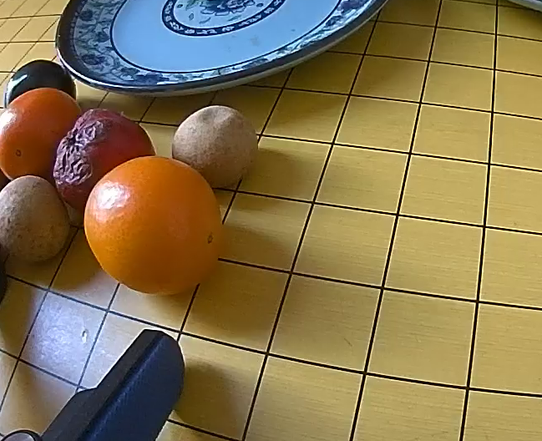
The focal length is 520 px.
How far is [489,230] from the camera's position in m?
0.129

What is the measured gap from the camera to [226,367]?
12.2 centimetres

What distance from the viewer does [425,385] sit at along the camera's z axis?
0.360 ft

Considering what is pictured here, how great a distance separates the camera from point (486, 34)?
17.5 cm

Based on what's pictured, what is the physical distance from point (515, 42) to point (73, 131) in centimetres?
15.8

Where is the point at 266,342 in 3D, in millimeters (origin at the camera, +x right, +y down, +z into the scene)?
(-2, 30, 124)

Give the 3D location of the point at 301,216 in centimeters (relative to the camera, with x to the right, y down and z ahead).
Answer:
(0.8, -0.1, 14.3)

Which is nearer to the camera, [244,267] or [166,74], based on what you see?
[244,267]

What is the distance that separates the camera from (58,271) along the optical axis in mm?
149

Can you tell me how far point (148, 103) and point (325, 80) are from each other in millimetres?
66

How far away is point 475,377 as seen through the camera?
0.108m

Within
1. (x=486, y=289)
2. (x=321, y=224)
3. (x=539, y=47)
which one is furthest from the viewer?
(x=539, y=47)

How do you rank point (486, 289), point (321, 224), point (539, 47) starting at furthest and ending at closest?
point (539, 47), point (321, 224), point (486, 289)

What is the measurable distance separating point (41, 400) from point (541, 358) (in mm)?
130

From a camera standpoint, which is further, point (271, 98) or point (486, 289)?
point (271, 98)

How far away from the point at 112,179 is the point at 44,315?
5.2 centimetres

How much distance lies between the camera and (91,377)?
0.416 feet

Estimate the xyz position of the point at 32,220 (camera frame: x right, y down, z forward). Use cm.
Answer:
(-6.9, 0.1, 13.6)

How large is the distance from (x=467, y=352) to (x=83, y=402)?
0.277 ft

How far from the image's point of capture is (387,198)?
0.141 metres

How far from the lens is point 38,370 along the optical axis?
13.1 centimetres

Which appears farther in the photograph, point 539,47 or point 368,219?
point 539,47

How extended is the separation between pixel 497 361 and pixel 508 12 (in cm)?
14.7
